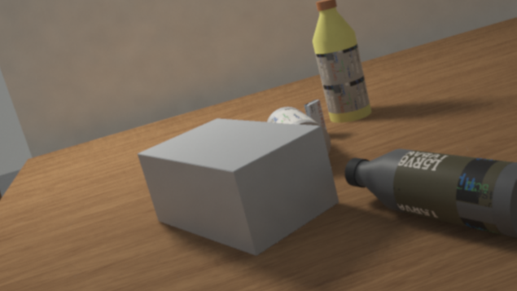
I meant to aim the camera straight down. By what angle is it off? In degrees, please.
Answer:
73°
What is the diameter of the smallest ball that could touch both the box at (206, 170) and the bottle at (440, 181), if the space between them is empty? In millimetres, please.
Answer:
15 millimetres
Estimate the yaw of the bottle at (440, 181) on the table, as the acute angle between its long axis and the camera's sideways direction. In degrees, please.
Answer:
52°
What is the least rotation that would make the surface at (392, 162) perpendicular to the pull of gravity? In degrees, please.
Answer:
31°
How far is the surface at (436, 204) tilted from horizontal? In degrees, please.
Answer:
89°
